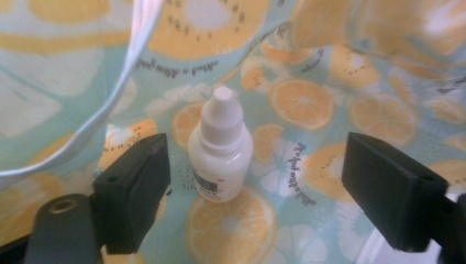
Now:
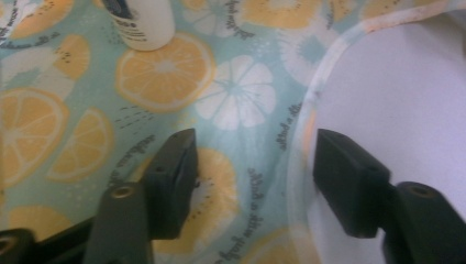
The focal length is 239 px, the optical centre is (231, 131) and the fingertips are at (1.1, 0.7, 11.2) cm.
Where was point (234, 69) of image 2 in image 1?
[295, 239]
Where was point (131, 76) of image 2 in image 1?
[201, 229]
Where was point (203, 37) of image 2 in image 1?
[267, 195]
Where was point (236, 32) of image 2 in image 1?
[298, 194]
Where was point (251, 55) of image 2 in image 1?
[312, 227]
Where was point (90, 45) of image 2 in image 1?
[169, 192]
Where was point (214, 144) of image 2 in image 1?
out of view
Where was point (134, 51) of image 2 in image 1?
[205, 199]
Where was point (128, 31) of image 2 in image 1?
[208, 194]
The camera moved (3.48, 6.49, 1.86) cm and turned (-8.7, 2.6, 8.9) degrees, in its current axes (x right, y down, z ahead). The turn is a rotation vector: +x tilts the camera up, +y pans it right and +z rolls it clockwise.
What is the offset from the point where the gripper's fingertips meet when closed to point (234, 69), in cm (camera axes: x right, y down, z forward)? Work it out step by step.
Match in image 1: (295, 239)
Lens distortion: small
With the camera's turn undone = (295, 239) rotated by (8.7, -2.6, -8.9) degrees = (293, 187)
Parallax in y = 187 - 69 = 118 px
Pixels from centre = 187 - 131 = 56 px
Depth = (focal length * move down - pixels from centre * move ahead) / parallax = (239 * 6.49 - 56 * 1.86) / 118 = (1551.11 - 104.16) / 118 = 1446.95 / 118 = 12.3 cm
Right of the camera = (x - centre x) * depth / focal length = (234 - 231) * 12.3 / 239 = 0.2 cm
Down from the camera = (y - centre y) * depth / focal length = (69 - 131) * 12.3 / 239 = -3.2 cm
From the fingertips = (right, down, depth) - fingertips = (0.2, -3.2, 12.3) - (1.1, 0.7, 11.2) = (-0.9, -3.9, 1.1) cm
Would closing now pinch that exact spot? no
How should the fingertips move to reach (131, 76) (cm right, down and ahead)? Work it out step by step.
Match in image 1: (201, 229)
Lens distortion: small
With the camera's turn undone = (201, 229) rotated by (8.7, -2.6, -8.9) degrees = (204, 193)
Parallax in y = 193 - 76 = 117 px
Pixels from centre = 193 - 131 = 62 px
Depth = (focal length * move down - pixels from centre * move ahead) / parallax = (239 * 6.49 - 62 * 1.86) / 117 = (1551.11 - 115.32) / 117 = 1435.79 / 117 = 12.3 cm
Right of the camera = (x - centre x) * depth / focal length = (131 - 231) * 12.3 / 239 = -5.1 cm
Down from the camera = (y - centre y) * depth / focal length = (76 - 131) * 12.3 / 239 = -2.8 cm
From the fingertips = (right, down, depth) - fingertips = (-5.1, -2.8, 12.3) - (1.1, 0.7, 11.2) = (-6.2, -3.5, 1.1) cm
Would closing now pinch that exact spot? no
